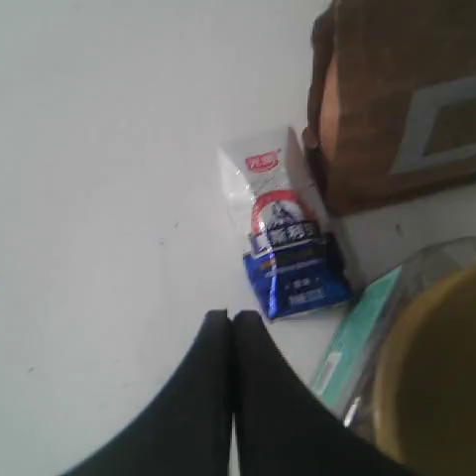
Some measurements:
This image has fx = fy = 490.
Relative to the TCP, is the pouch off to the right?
yes
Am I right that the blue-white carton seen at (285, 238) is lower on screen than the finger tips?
no
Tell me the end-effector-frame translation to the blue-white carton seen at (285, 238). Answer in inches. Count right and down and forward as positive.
[+1.1, +1.0, +5.1]
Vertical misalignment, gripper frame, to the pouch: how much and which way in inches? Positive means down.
-1.8
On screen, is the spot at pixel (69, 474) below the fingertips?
yes
